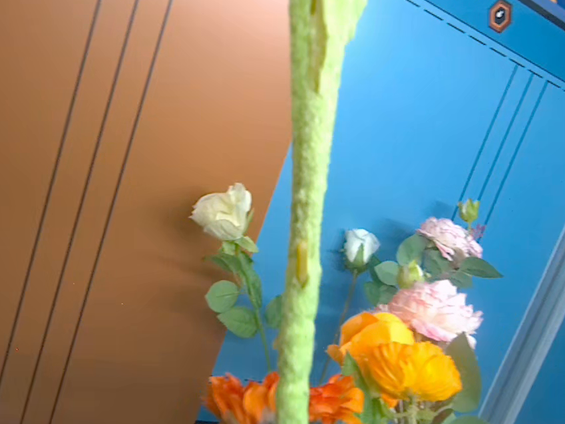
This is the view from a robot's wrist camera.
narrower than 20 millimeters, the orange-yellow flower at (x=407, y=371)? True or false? False.
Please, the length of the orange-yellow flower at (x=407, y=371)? 62 millimeters.
